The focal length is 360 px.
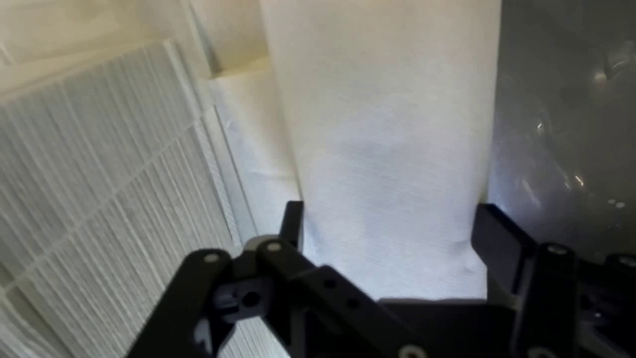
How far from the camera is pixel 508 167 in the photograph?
334 mm

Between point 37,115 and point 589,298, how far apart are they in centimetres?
16.3

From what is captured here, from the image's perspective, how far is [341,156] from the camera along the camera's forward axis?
0.14 meters

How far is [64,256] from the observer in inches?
3.80

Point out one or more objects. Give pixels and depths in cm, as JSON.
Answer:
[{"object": "white towel", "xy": [392, 149], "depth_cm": 13.9}]

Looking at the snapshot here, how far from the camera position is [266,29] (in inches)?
4.85

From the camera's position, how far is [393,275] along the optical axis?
166mm

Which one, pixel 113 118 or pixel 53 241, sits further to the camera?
pixel 113 118

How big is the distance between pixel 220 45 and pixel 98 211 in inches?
3.01

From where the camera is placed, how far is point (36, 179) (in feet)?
0.29

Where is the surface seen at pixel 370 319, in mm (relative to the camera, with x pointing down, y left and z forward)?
(30, -11, 79)

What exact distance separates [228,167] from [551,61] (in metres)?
0.26

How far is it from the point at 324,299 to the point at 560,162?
323 mm

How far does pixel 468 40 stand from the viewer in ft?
0.41

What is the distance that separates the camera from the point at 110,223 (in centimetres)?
11.2

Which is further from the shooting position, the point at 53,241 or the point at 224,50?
the point at 224,50

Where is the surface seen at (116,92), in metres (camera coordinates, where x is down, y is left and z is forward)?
(-0.028, 0.065, 0.116)

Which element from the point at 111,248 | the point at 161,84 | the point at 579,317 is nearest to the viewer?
the point at 579,317
